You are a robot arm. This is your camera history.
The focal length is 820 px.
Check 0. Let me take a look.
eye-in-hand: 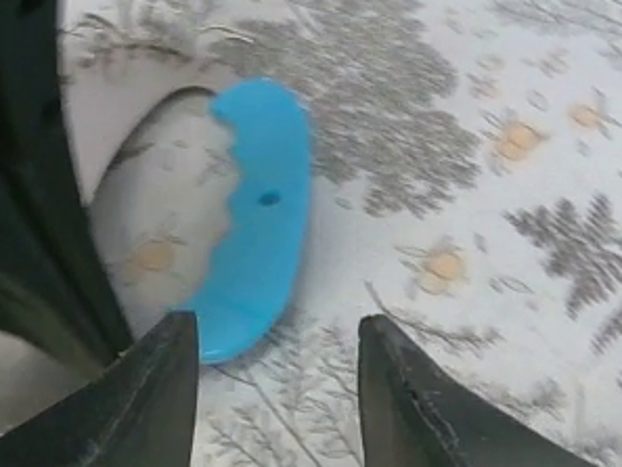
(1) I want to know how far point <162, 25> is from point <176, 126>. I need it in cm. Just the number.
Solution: 5.7
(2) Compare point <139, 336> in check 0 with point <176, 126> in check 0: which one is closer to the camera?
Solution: point <139, 336> in check 0
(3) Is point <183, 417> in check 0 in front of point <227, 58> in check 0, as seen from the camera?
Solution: Yes.
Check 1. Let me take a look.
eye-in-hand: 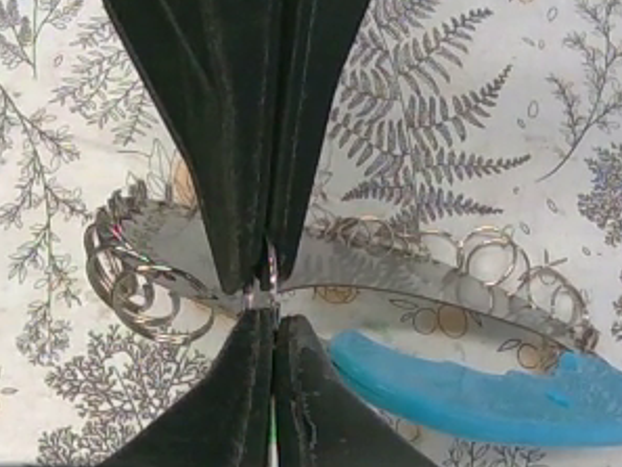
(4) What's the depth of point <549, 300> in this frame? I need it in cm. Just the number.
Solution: 29.9
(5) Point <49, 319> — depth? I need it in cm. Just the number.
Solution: 27.6
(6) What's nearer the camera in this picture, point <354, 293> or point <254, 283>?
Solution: point <254, 283>
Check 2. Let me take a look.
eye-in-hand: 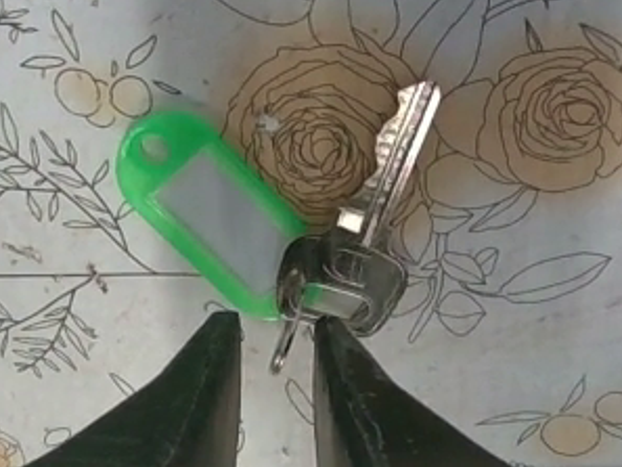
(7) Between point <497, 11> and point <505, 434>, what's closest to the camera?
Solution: point <497, 11>
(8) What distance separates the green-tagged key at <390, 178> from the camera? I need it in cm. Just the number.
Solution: 15.0
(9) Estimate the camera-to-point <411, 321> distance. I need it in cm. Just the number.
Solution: 16.2
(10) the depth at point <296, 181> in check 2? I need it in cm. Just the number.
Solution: 15.4
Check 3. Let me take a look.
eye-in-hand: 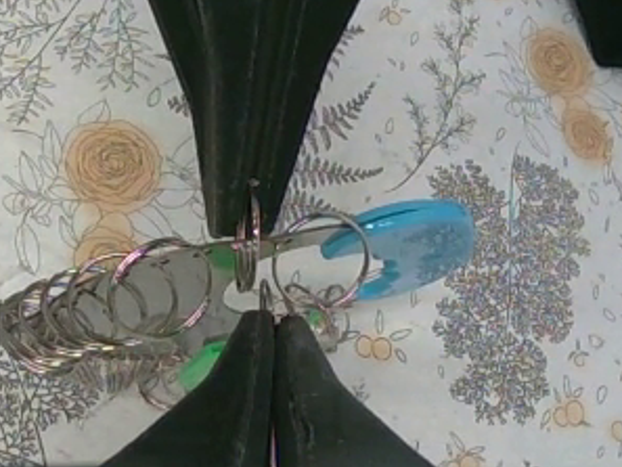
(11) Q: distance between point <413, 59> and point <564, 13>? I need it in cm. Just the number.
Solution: 10.0
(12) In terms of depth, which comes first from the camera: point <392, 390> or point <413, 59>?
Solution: point <392, 390>
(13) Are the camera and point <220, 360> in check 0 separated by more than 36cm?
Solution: No.
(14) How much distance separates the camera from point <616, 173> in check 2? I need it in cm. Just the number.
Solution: 14.5
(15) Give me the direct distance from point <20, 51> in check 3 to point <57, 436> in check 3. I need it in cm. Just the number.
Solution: 15.4
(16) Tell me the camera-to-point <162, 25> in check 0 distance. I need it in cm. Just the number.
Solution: 33.2
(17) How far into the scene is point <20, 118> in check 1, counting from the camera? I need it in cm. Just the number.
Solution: 30.6
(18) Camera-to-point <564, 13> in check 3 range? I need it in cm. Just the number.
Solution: 43.7
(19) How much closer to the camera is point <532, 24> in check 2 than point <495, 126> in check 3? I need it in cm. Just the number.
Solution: 26.2
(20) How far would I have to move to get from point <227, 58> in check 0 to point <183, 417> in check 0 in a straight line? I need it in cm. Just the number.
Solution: 21.5
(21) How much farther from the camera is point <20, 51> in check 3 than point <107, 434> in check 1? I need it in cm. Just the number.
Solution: 6.5
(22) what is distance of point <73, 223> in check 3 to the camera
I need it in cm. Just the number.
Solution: 31.5
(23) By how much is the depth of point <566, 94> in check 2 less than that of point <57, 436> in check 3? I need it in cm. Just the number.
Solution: 15.0
